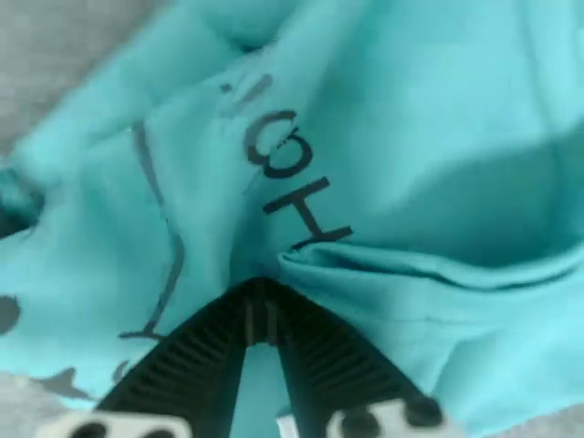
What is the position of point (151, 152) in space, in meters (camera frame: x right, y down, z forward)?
(-0.036, -0.018, 0.108)

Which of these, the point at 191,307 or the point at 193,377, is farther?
the point at 191,307

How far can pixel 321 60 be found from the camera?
10.1cm

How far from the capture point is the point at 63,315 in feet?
0.384

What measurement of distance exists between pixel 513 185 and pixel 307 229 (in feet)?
0.187

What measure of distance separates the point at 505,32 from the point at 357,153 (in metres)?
0.044

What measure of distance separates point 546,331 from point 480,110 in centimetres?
6.9

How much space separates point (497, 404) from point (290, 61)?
0.395 ft

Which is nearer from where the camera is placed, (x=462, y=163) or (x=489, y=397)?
(x=462, y=163)

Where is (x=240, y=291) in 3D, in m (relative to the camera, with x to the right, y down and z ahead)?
(-0.014, 0.020, 0.117)

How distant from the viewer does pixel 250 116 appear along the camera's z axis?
0.104 meters

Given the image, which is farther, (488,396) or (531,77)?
(488,396)

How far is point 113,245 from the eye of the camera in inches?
4.59

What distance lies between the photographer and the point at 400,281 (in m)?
0.116

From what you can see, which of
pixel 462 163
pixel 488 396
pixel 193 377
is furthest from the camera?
pixel 488 396

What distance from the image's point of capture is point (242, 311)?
11.1 cm

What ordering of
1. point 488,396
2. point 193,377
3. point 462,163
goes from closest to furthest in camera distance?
point 193,377 → point 462,163 → point 488,396

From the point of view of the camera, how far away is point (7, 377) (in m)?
0.141

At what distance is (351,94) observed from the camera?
0.104 m

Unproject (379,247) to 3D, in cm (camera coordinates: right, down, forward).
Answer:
(2.5, 0.8, 11.6)

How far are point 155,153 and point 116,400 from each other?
0.059 meters

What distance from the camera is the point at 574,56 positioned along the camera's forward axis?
0.324ft

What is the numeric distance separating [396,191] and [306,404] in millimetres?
58
